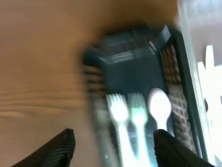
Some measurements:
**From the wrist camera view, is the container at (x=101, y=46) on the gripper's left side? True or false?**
True.

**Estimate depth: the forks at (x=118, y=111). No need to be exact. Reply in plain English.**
Approximately 27 centimetres.

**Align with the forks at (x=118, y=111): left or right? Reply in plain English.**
Easy: right.

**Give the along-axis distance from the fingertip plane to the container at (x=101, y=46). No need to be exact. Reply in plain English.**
The container at (x=101, y=46): 20 centimetres.

